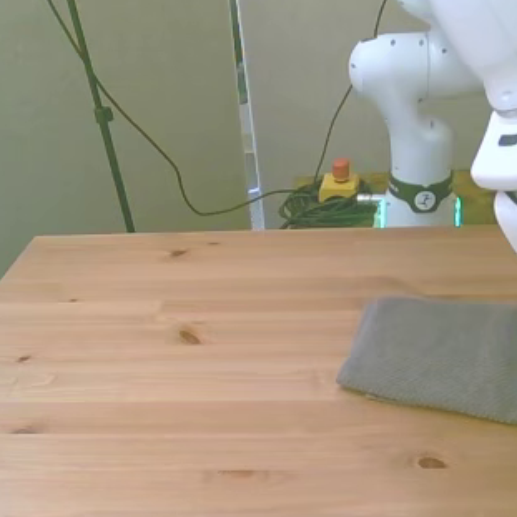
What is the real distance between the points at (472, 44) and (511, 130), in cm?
7.4
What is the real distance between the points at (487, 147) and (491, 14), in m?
0.105
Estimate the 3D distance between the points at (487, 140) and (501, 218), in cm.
6.2
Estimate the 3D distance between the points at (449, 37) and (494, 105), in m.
0.063
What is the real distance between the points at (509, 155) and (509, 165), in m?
0.009
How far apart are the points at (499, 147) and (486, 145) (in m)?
0.017
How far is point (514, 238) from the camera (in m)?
0.520
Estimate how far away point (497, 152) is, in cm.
50.0
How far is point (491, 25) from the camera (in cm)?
44.6
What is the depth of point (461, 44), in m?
0.470
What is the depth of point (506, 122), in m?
0.505
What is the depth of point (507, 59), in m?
0.460
